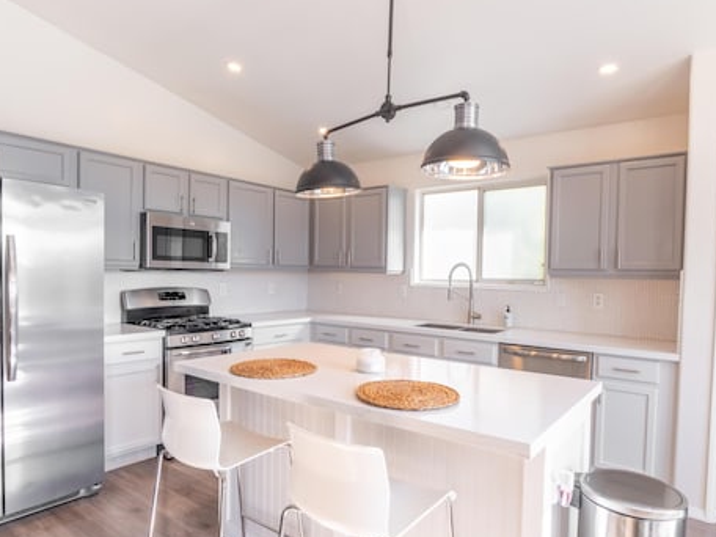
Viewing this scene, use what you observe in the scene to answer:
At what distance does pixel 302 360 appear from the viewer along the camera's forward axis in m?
2.28

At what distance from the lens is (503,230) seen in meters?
4.17

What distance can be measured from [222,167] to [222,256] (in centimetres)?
97

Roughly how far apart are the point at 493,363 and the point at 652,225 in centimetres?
137

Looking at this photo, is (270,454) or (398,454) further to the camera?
(270,454)

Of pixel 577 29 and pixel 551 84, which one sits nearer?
pixel 577 29

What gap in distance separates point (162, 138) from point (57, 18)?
1.07 metres

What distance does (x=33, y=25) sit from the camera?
133 inches

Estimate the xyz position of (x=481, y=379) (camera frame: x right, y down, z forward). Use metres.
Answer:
(0.52, 0.47, 1.98)

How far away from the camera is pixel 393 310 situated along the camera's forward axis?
15.5ft

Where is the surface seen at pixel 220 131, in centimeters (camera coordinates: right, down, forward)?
(-131, -130, 452)

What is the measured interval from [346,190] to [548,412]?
1.30 m

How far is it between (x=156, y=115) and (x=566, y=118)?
331 cm

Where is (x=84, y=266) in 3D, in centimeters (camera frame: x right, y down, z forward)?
(-159, -1, 269)

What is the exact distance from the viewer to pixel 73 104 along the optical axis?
3.56m

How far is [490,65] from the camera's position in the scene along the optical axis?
3120mm

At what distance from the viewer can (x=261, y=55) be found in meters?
3.43

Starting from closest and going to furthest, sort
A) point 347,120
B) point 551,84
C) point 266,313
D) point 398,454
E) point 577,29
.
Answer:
point 398,454
point 577,29
point 551,84
point 347,120
point 266,313

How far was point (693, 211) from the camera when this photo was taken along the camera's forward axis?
8.97 feet

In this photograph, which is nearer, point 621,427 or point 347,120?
point 621,427

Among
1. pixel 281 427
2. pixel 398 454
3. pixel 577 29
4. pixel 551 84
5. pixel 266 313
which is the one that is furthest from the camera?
pixel 266 313

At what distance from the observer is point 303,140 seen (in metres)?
4.55

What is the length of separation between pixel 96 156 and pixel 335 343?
96.7 inches
